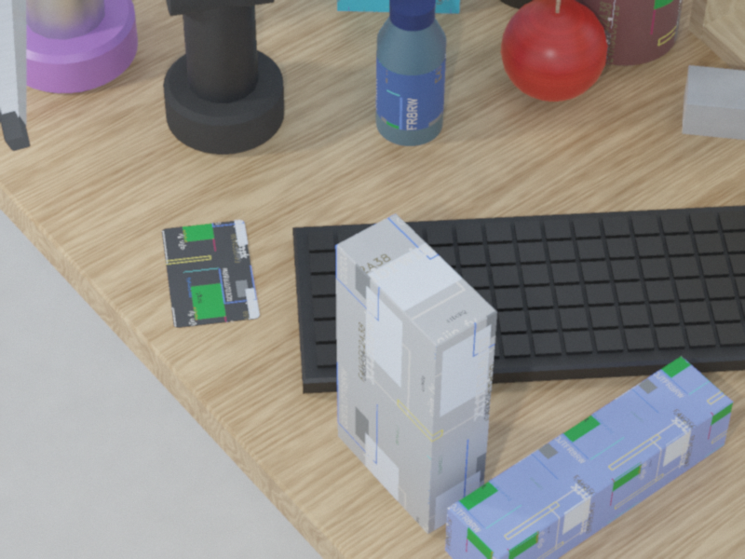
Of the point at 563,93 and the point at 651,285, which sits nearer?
the point at 651,285

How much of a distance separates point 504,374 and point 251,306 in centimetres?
16.8

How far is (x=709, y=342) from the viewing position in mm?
1284

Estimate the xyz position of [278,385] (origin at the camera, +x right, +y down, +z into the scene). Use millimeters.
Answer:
(-57, 65, 1281)

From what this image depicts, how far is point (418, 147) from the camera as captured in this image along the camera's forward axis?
1420 millimetres

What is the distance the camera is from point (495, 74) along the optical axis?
1.470 m

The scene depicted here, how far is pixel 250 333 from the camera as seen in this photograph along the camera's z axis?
130.9cm

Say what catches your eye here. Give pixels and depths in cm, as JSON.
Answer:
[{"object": "keyboard", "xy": [566, 291], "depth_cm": 131.1}, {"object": "box", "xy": [593, 470], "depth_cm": 118.6}]

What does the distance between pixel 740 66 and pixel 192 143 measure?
38.6cm

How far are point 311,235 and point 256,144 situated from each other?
0.101m

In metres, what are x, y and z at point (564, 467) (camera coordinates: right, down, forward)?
(0.109, 0.106, 1.187)

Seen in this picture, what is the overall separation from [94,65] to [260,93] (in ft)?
0.401

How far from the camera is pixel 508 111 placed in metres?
1.444

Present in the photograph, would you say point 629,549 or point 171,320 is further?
point 171,320

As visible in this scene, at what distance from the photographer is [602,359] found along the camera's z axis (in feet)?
4.195

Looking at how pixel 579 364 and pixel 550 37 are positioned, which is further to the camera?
pixel 550 37

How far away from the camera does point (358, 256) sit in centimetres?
112.4

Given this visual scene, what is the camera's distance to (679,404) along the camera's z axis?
1.218m
